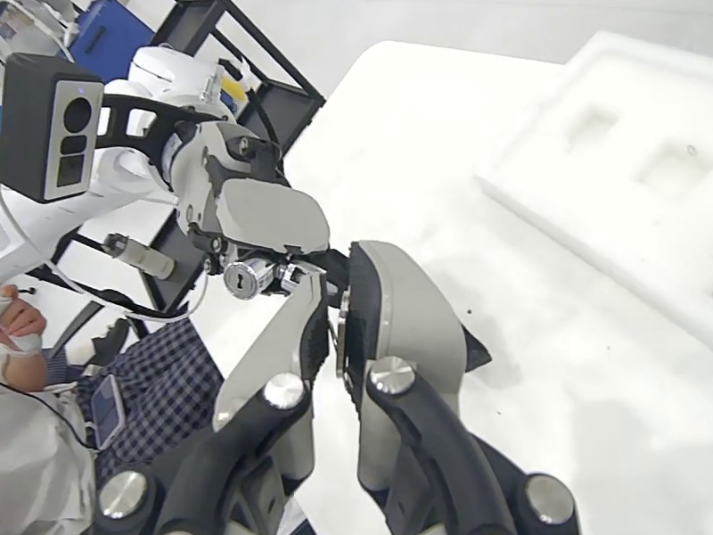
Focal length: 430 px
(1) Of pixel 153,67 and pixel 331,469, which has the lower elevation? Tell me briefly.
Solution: Pixel 331,469 is lower.
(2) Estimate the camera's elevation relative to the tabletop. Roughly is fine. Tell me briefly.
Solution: It's 42 cm up.
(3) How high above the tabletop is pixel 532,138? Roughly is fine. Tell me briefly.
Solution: Its height is 3 cm.
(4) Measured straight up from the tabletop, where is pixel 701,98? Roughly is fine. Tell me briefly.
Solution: It's 4 cm up.
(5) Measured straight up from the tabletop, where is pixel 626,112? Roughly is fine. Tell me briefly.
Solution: Its height is 3 cm.
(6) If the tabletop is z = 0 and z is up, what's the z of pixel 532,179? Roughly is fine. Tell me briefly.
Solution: It's 4 cm up.
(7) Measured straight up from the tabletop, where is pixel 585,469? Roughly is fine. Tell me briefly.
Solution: Its height is 0 cm.
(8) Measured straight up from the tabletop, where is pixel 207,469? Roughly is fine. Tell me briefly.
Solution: Its height is 37 cm.
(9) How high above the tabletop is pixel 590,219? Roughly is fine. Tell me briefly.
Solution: Its height is 3 cm.
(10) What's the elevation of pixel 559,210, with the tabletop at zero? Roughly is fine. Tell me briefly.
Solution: It's 4 cm up.
